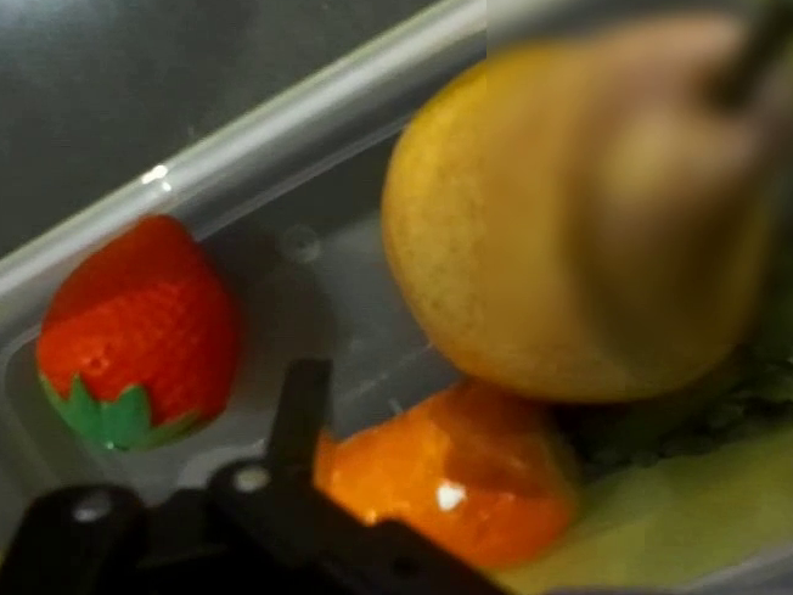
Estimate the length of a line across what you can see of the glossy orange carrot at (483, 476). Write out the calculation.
Real size ≈ 4.8 cm
Edges: (366, 428), (577, 515)
Size in the image = √((577 − 366)² + (515 − 428)²) = 228 px
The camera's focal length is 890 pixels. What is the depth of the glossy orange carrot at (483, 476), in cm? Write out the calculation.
Depth = focal length × real size / size in the image = 890 × 4.8 / 228 = 18.7 cm
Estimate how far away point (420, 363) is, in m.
0.215
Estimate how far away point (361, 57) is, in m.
0.194
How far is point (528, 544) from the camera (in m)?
0.177
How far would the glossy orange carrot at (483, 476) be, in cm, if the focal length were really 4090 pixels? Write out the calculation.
Depth = focal length × real size / size in the image = 4090 × 4.8 / 228 = 86.1 cm
